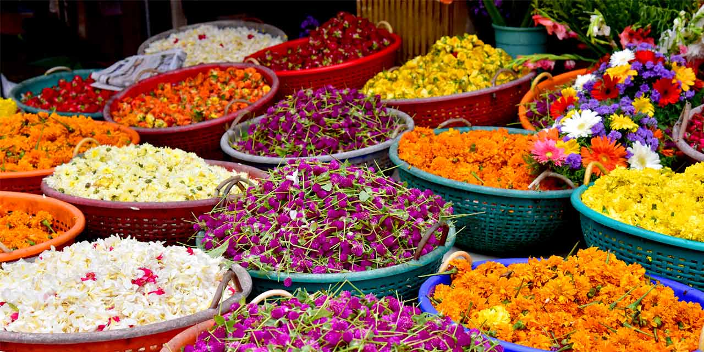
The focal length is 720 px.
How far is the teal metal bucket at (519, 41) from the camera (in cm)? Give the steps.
Endpoints: (494, 39), (547, 42)
Physical span ~ 31.7 cm
Apparent span = sqrt((547 - 494)**2 + (42 - 39)**2) = 53 px
Distance = focal length * physical span / apparent span = 720 * 31.7 / 53 = 430.6 cm
